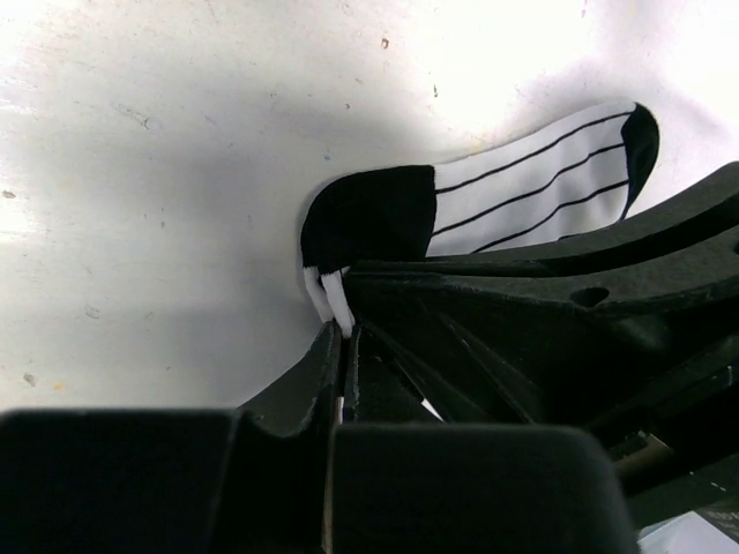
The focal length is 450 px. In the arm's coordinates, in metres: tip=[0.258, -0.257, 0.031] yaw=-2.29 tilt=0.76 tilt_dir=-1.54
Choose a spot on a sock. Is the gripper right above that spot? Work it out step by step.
Sock: at (568, 179)
Where the gripper would land: (318, 309)
Error right in the image ≈ 0.123 m
Error up in the image ≈ 0.039 m
Image right, in the arm's axes = (cos(yaw), sin(yaw)) = (cos(-2.29), sin(-2.29)) = (-0.659, -0.752)
Image up, in the arm's axes = (-sin(yaw), cos(yaw)) = (0.752, -0.659)
Move = error right * image right + error up * image up = 0.123 * (-0.659, -0.752) + 0.039 * (0.752, -0.659) = (-0.052, -0.118) m
New position = tip + move = (0.258, -0.257) + (-0.052, -0.118) = (0.206, -0.375) m
Distance to move = sqrt((-0.052)^2 + (-0.118)^2) = 0.129 m
Lined up (within 0.02 m)? 0.129 >= 0.02, so no
